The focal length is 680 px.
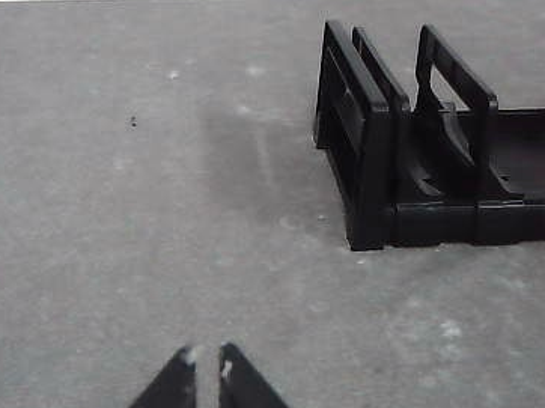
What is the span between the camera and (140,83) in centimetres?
51.4

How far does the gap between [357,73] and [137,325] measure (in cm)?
15.9

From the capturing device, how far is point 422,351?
0.954 ft

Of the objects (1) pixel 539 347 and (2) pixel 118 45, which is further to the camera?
(2) pixel 118 45

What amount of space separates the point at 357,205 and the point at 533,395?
113mm

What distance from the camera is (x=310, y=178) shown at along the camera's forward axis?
0.405 m

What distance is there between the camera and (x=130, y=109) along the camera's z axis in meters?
0.478

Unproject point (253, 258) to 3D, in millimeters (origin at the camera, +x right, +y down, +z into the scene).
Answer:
(-9, 27, 338)

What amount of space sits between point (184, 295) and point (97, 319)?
0.041m

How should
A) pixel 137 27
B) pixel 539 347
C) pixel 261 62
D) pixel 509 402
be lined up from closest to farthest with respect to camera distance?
pixel 509 402
pixel 539 347
pixel 261 62
pixel 137 27

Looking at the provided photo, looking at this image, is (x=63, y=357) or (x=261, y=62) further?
(x=261, y=62)

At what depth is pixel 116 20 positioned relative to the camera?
636 mm

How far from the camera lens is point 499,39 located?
61.2 centimetres

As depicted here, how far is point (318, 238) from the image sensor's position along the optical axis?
0.355 meters

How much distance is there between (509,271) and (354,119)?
10.3 cm

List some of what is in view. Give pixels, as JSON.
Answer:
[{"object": "black slotted plate rack", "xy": [499, 151]}]

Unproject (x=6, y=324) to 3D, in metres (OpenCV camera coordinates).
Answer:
(-0.117, 0.053, 0.293)

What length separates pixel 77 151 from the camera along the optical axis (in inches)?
16.71
